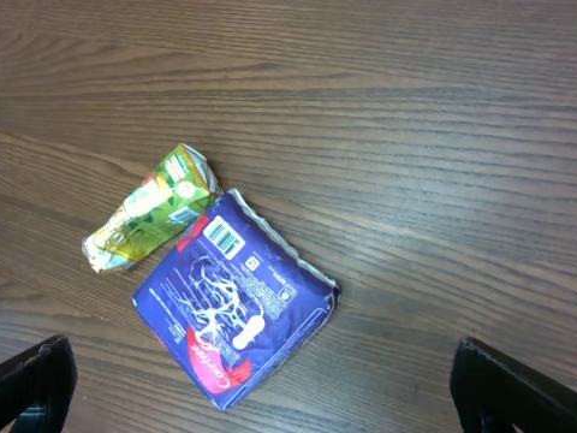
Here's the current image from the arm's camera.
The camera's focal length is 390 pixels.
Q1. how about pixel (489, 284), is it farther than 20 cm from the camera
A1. yes

